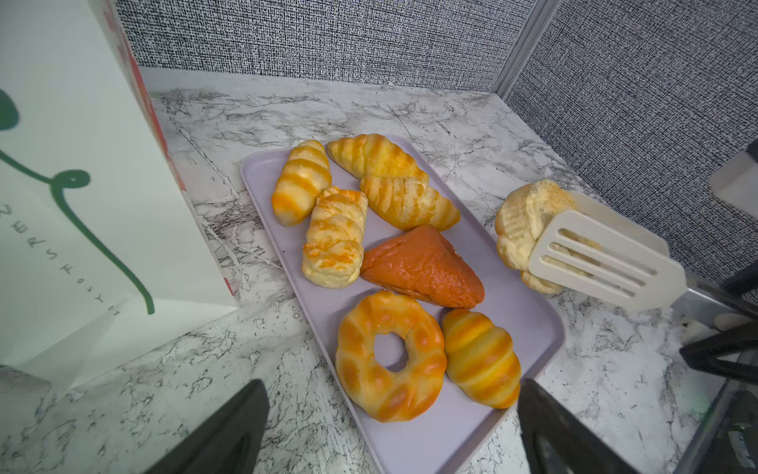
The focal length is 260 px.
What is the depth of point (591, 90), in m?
0.614
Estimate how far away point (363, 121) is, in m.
0.476
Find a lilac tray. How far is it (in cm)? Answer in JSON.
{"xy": [427, 445], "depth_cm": 22.4}
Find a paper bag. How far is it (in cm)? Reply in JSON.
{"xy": [111, 280], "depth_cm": 15.9}
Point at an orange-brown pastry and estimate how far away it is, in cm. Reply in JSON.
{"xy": [417, 265], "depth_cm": 27.4}
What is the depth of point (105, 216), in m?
0.132
